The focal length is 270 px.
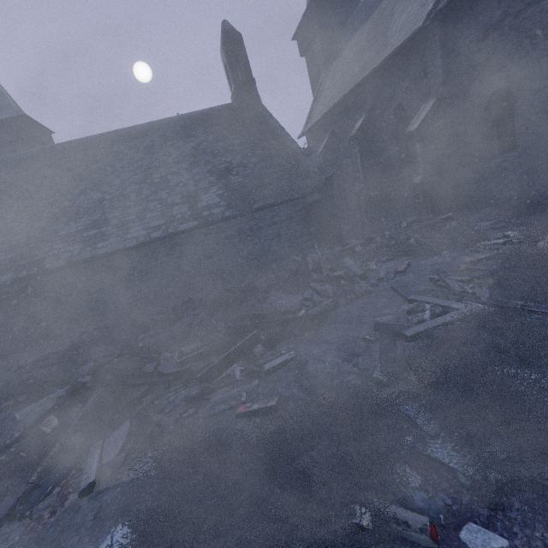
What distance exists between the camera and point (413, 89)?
36.3ft

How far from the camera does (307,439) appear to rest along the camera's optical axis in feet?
9.69

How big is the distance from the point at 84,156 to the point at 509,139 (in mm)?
18464

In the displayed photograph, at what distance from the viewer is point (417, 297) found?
223 inches

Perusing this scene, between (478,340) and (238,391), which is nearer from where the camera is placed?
(478,340)

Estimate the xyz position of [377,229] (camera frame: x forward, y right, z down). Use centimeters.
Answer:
(1223, 461, -197)

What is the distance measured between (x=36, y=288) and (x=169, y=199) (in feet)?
19.7

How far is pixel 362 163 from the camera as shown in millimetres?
14211

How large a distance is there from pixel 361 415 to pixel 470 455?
105 cm

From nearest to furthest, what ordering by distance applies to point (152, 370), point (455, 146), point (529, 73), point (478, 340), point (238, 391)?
point (478, 340) < point (238, 391) < point (152, 370) < point (529, 73) < point (455, 146)

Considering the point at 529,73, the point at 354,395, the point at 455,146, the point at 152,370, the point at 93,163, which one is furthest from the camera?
the point at 93,163

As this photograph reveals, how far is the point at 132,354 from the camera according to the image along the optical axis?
6.07m

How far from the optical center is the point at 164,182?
1261 centimetres

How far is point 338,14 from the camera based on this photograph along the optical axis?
2011 cm

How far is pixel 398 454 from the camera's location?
276cm

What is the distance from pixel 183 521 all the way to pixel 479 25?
13620mm

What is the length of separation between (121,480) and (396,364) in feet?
13.1

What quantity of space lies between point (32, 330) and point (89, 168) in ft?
26.3

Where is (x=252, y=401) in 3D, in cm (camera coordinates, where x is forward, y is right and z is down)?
(432, -34, 201)

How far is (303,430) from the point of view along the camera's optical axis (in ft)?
10.1

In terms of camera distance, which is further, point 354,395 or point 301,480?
point 354,395

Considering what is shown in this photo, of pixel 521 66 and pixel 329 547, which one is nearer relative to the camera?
pixel 329 547

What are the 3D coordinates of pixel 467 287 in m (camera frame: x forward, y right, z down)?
(5.61, 3.97, 0.27)
